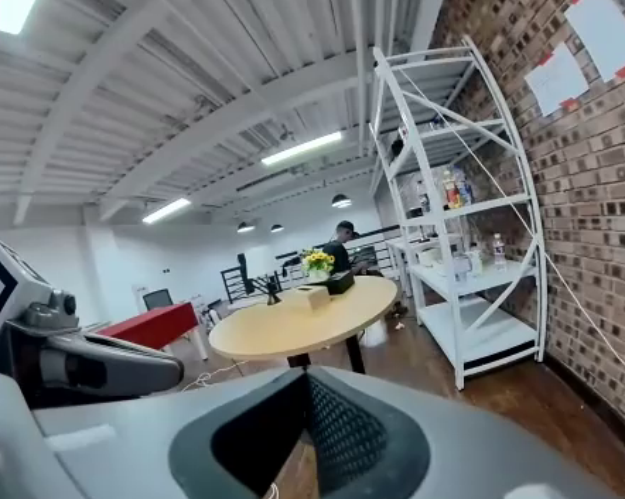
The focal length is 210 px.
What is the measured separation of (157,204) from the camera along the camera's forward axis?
3.816 meters

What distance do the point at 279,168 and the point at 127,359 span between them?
159.10 inches

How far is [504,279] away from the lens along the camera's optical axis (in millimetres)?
839

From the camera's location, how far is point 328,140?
2.573 meters

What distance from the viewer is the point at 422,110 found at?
1340mm

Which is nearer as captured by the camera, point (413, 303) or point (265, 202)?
point (413, 303)

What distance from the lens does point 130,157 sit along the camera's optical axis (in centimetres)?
227.0

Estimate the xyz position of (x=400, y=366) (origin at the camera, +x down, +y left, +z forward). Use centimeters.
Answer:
(78.2, -59.7, 125.6)

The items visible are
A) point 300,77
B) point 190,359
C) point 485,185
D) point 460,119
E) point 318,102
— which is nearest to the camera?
point 460,119

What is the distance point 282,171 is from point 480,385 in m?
4.230

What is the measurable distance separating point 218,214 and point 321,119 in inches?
132.06

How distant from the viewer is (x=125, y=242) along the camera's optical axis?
3.566m

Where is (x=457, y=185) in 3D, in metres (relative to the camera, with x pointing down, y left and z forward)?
(-0.322, -0.705, 0.921)

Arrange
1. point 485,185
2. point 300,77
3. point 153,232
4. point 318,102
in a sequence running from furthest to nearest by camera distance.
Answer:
1. point 153,232
2. point 318,102
3. point 300,77
4. point 485,185

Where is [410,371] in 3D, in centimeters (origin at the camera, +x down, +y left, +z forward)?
(77.6, -63.7, 118.2)

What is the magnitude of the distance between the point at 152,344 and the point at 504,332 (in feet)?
8.362

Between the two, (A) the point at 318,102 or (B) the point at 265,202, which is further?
(B) the point at 265,202

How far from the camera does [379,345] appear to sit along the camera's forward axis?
1.604m

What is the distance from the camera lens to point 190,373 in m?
1.751

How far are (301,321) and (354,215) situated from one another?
157.86 inches

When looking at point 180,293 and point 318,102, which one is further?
point 180,293

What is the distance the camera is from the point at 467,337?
42.00 inches

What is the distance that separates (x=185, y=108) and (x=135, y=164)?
4.280 feet
